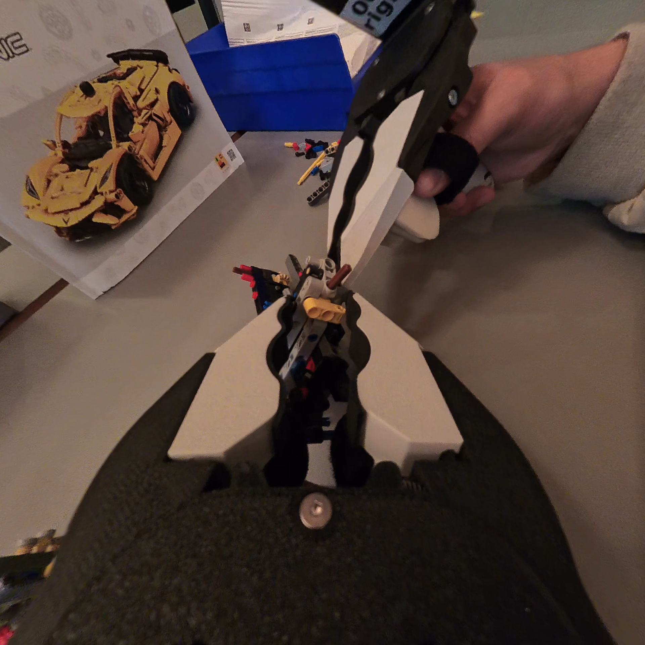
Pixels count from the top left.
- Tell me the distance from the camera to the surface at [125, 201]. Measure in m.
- approximately 0.278 metres
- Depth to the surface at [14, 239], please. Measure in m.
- approximately 0.223 metres
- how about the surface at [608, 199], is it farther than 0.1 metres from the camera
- yep
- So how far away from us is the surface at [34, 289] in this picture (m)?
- approximately 0.312 metres
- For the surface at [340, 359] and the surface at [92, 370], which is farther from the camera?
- the surface at [92, 370]
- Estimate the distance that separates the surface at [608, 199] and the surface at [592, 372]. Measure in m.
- approximately 0.137 metres
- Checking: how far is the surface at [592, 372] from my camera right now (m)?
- approximately 0.164 metres
